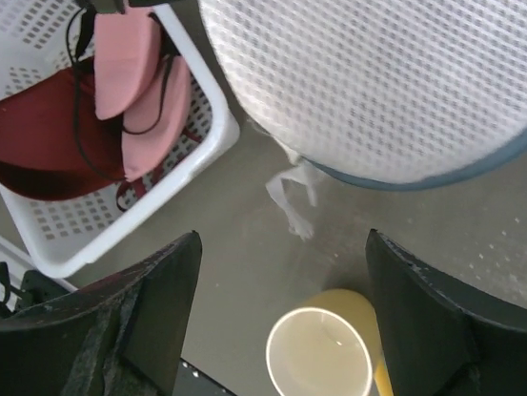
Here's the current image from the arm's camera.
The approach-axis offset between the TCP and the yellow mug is 12 mm.
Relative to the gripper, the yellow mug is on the right.
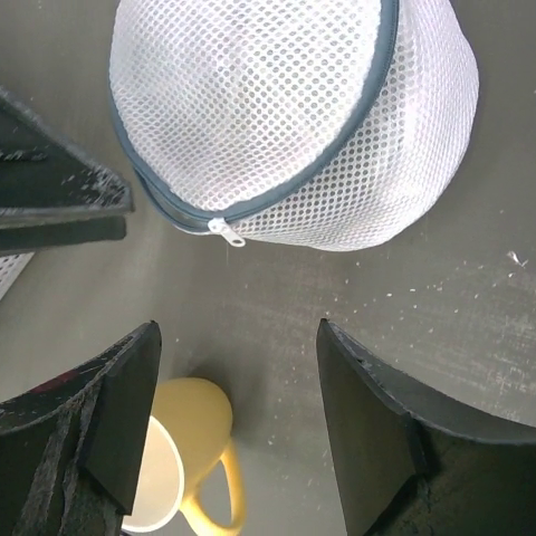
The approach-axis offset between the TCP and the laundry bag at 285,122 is 91 mm.
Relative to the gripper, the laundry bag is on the right.
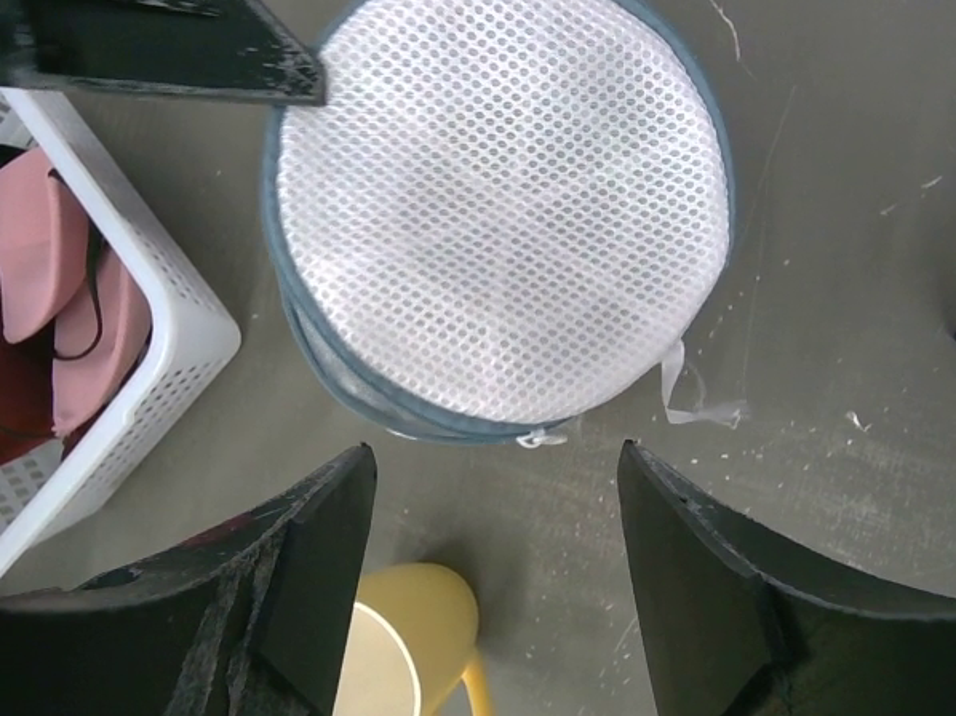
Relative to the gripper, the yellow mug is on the left.
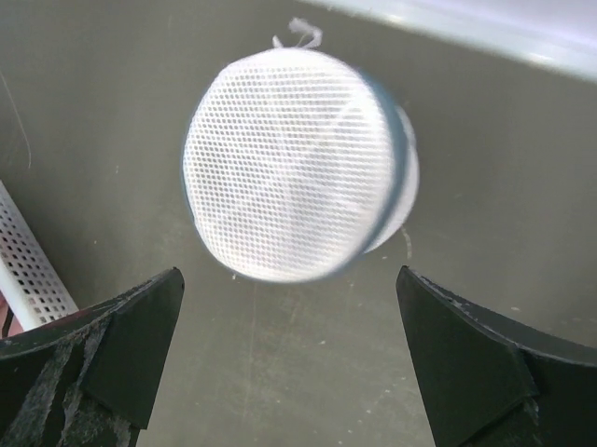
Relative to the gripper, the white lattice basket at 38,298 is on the left.
